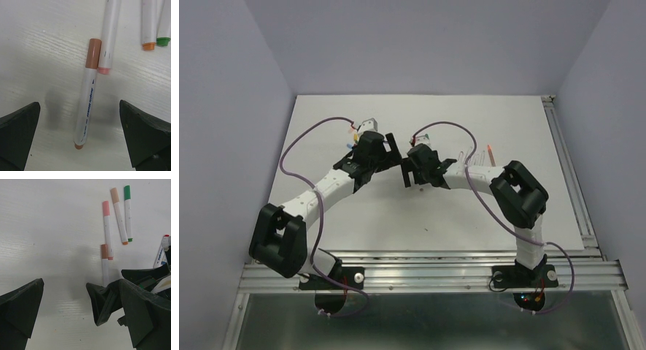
Query: What is the direct line distance between the spot at pixel (170,101) and the orange-ended pen at (149,25)?
a) 8.3 centimeters b) 15.1 centimeters
Result: a) 8.3 centimeters
Query: Say the depth of the white pen at (87,103).
a) 48.7 centimeters b) 15.6 centimeters c) 27.5 centimeters
Result: b) 15.6 centimeters
Query: Compute the depth of the spot at pixel (52,11) in camera coordinates.
a) 8.5 centimeters b) 4.9 centimeters c) 14.8 centimeters
Result: c) 14.8 centimeters
Query: Tell me how far into the scene the spot at pixel (170,101) sits, measured from the camera.
a) 30.4 centimeters b) 15.3 centimeters
Result: b) 15.3 centimeters
Query: From where this photo was taken, how far away is the orange-ended pen at (149,25)?
a) 22.0 centimeters b) 5.3 centimeters c) 13.7 centimeters d) 8.6 centimeters
Result: c) 13.7 centimeters
Query: How far is the green-ended pen at (165,21) from me, looking through this camera?
a) 61.8 centimeters b) 13.5 centimeters c) 28.9 centimeters d) 6.3 centimeters
Result: b) 13.5 centimeters
Query: What's the camera depth reading for the brown cap at (93,53)?
a) 29.7 centimeters b) 14.4 centimeters
Result: b) 14.4 centimeters
